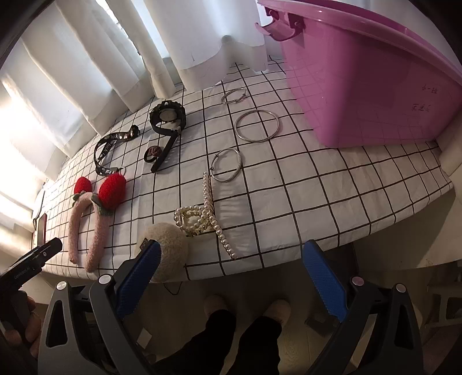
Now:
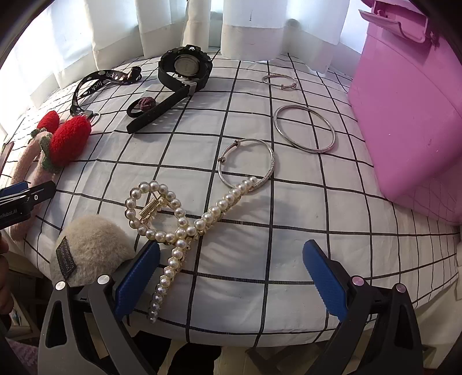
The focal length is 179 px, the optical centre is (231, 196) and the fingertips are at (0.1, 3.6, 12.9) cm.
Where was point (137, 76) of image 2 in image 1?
[137, 132]
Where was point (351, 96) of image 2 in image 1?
[290, 79]
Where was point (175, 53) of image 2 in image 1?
[157, 111]
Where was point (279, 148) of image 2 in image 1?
[242, 148]
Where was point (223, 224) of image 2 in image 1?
[221, 201]
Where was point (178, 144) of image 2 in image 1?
[186, 169]
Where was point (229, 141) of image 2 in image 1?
[212, 155]
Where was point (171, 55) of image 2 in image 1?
[155, 112]
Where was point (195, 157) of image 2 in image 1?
[197, 172]
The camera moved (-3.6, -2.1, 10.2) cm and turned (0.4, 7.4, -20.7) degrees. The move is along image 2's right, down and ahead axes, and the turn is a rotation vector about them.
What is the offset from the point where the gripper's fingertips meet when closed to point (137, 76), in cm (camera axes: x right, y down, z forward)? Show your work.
Same point in image 1: (137, 132)
Lens distortion: too large to triangulate
Depth by eye ≈ 18.5 cm
Right of the camera ≈ -13.4 cm
Down from the camera ≈ -17.2 cm
Offset = (right, down, depth) - fingertips = (-13.4, -17.2, 18.5) - (0.1, 3.6, 12.9) = (-13.5, -20.8, 5.6) cm
Between the fingers? no
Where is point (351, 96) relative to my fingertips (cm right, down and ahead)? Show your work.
Same point in image 1: (290, 79)
Lens distortion: too large to triangulate
Depth by eye ≈ 19.0 cm
Right of the camera ≈ 17.9 cm
Down from the camera ≈ -15.0 cm
Offset = (right, down, depth) - fingertips = (17.9, -15.0, 19.0) - (0.1, 3.6, 12.9) = (17.8, -18.6, 6.1) cm
Between the fingers? no
